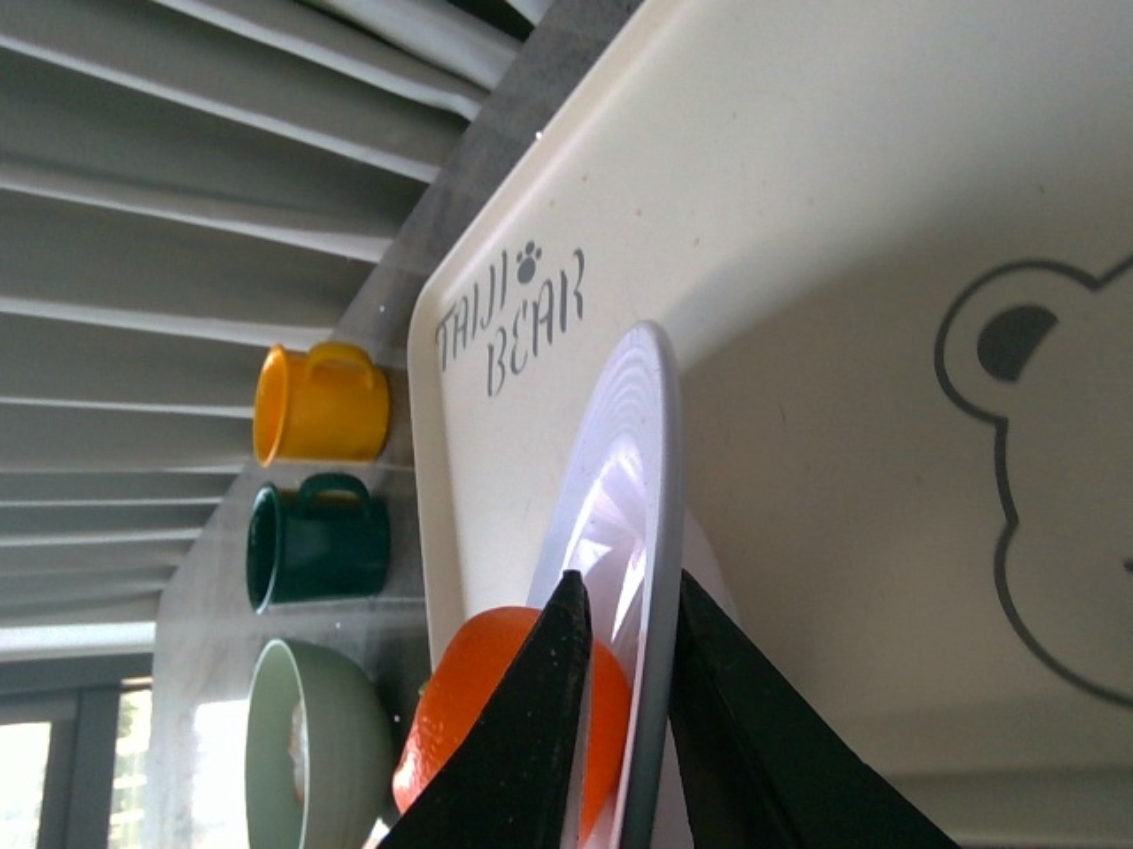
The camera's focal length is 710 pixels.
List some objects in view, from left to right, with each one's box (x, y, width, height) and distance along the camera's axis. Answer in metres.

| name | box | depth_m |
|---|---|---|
| light green bowl | [244, 640, 149, 209] | 0.349 |
| dark green mug | [246, 472, 143, 140] | 0.400 |
| yellow mug | [253, 341, 136, 126] | 0.417 |
| beige tray | [409, 0, 724, 845] | 0.173 |

